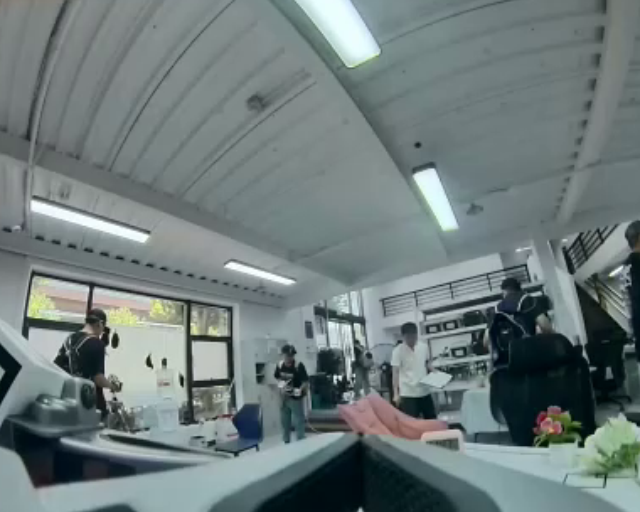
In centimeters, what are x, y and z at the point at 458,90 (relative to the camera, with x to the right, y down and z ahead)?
(97.5, -131.6, 166.2)

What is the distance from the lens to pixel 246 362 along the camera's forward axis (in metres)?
4.629

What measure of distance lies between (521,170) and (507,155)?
0.362 metres

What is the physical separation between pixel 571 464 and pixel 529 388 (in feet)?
2.143

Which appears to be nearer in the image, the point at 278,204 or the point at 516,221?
the point at 278,204

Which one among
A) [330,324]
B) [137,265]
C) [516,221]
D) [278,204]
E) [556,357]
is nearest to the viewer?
[556,357]

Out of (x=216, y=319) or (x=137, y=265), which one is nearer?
(x=137, y=265)

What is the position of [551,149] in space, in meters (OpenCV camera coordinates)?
(2.294, -1.263, 1.985)

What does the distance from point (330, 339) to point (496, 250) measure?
3.368 meters

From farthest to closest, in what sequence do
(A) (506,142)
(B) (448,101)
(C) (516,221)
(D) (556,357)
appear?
(C) (516,221) > (A) (506,142) > (B) (448,101) > (D) (556,357)

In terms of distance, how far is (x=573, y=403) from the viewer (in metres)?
0.648

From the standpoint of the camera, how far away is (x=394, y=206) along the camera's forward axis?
9.582 ft

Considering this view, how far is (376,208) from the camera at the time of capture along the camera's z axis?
2956 mm

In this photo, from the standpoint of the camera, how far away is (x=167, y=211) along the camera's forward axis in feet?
8.333

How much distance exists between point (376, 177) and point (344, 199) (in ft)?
1.496

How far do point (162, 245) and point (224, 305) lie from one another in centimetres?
202.4

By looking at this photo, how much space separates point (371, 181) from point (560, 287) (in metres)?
3.089

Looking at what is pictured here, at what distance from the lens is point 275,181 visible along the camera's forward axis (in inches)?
100.61

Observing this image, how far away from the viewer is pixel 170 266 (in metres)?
3.971

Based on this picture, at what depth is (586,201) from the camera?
2520 mm

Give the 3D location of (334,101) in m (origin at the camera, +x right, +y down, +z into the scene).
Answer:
(0.072, -1.131, 1.806)

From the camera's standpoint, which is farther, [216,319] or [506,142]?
[216,319]

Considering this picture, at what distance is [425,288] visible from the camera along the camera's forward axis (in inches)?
166.51
